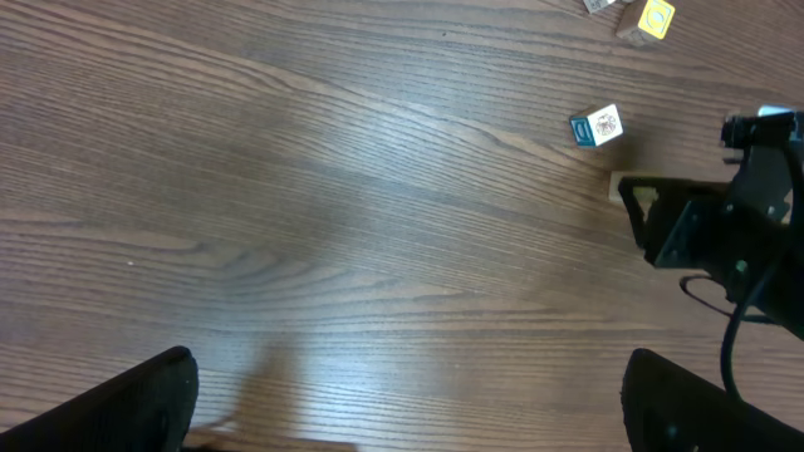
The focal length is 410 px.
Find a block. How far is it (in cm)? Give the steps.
Position in the image: (596, 124)
Edges: (590, 108), (602, 143)
Apparent size = sqrt((602 - 590)^2 + (143 - 108)^2) = 37 px
Physical size ≈ 3.4 cm
Distance from the camera = focal length * physical size / apparent size = 410 * 3.4 / 37 = 37.7 cm
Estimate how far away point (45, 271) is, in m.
0.34
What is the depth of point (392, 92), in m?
0.36
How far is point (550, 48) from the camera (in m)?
0.39
